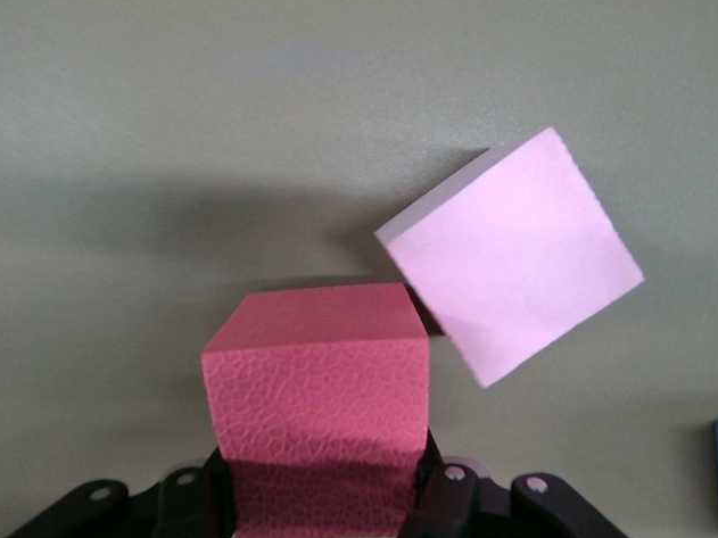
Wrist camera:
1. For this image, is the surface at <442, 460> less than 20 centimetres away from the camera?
Yep
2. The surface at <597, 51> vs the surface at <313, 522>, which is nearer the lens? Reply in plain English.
Of the surface at <597, 51> and the surface at <313, 522>, the one in front from the camera's view is the surface at <313, 522>.
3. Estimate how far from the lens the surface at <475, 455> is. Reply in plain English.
From the lens, the surface at <475, 455> is about 21.3 centimetres away.
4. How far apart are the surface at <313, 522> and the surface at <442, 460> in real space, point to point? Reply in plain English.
The surface at <313, 522> and the surface at <442, 460> are 4.0 centimetres apart.
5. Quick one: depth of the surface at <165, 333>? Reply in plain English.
In camera coordinates, the surface at <165, 333> has a depth of 20.1 centimetres.
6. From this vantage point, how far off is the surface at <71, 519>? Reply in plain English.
The surface at <71, 519> appears at a camera distance of 9.6 centimetres.
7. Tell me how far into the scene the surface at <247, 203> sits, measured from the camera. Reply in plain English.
The photo places the surface at <247, 203> at a depth of 19.3 centimetres.
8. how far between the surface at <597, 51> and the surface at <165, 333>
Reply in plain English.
distance from the surface at <597, 51> to the surface at <165, 333> is roughly 22.7 centimetres
